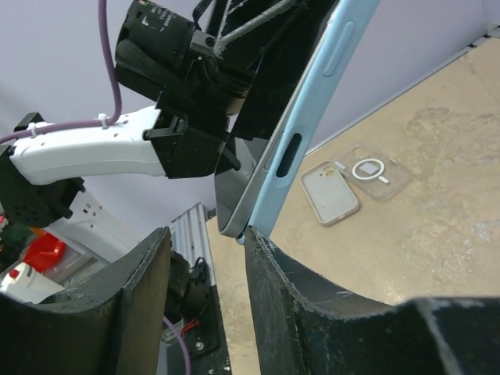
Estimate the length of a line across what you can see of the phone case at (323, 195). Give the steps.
Actual size ≈ 7.7 cm
Opposite edges: (310, 203), (346, 183)
Apparent size = √((346 - 310)² + (203 - 183)²) = 41 px
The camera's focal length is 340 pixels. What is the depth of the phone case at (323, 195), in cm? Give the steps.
Depth = focal length × actual size / apparent size = 340 × 7.7 / 41 = 63.9 cm
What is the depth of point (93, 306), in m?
0.06
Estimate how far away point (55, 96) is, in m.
0.76
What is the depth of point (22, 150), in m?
0.39
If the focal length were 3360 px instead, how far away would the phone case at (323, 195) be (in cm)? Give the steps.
Depth = focal length × actual size / apparent size = 3360 × 7.7 / 41 = 631.0 cm
